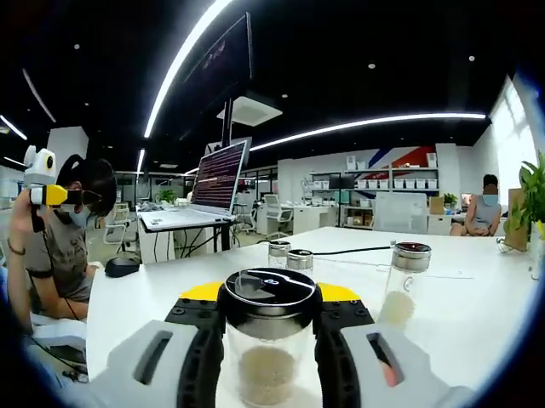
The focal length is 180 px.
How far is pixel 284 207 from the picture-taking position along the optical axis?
12.767 ft

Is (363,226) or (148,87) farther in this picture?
(363,226)

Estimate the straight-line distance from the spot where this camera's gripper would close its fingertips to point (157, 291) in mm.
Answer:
293

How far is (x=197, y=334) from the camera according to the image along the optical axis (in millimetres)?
50

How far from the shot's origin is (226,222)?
49.5 cm

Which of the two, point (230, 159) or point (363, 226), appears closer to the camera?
point (230, 159)

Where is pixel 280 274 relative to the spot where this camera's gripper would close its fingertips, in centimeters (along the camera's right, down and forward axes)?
(-0.5, -0.8, -1.4)

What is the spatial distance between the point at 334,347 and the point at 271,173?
598.8 cm

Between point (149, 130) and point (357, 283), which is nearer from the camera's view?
point (357, 283)

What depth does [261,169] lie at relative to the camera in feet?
20.053

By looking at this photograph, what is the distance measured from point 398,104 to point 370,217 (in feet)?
9.989

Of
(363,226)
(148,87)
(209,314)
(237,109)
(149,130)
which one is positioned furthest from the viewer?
(363,226)

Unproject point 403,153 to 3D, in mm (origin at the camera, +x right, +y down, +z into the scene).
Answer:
(3748, -1418, 3937)

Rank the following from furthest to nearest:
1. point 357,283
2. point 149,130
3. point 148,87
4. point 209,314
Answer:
point 149,130 → point 148,87 → point 357,283 → point 209,314

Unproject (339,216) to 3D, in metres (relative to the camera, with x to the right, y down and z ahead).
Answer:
(1.578, 0.304, 3.944)

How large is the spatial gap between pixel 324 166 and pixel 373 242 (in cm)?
507.5

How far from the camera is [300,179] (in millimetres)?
5717

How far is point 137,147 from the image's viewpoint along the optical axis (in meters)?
3.773

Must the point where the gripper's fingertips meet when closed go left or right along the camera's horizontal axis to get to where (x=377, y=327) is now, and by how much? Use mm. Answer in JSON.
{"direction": "right", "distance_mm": 32}

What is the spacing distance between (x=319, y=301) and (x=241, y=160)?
507 millimetres

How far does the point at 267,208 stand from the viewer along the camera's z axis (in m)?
4.103

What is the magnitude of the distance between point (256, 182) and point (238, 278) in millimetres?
5949

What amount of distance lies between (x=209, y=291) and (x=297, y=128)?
15.205 feet

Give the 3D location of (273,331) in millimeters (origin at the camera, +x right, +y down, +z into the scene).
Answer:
(1, 66, 75)

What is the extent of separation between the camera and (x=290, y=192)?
5777 millimetres

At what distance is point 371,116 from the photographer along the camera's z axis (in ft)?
10.257

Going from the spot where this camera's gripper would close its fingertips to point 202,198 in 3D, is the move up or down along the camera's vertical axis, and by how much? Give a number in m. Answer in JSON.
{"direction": "up", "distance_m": 0.074}
